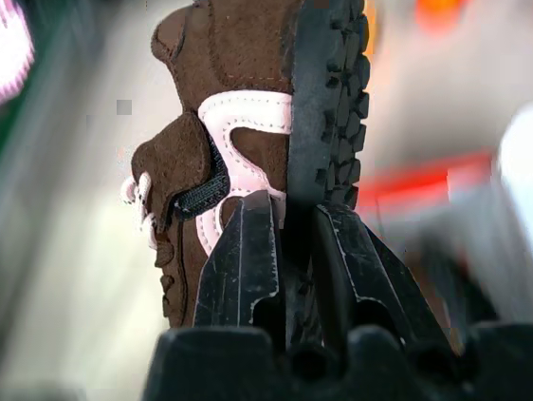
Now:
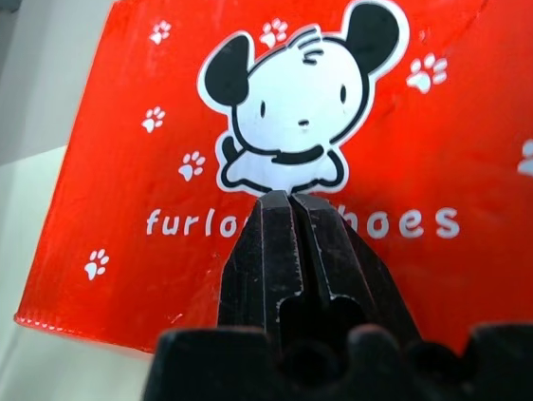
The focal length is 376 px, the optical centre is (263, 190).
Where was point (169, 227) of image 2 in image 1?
hidden
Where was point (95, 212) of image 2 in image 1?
hidden
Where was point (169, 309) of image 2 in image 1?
hidden
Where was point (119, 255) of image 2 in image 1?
hidden
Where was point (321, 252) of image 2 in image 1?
on the gripper
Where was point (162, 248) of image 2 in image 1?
hidden
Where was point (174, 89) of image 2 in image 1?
hidden
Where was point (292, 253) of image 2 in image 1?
on the gripper
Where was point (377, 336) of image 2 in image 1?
on the gripper
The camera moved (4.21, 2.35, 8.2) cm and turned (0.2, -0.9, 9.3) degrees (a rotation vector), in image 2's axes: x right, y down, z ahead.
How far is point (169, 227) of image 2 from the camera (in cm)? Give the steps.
Match in image 1: hidden, so can't triangulate
Depth by eye ≈ 13.9 cm
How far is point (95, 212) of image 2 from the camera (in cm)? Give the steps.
Match in image 1: hidden, so can't triangulate
Depth by eye ≈ 16.1 cm
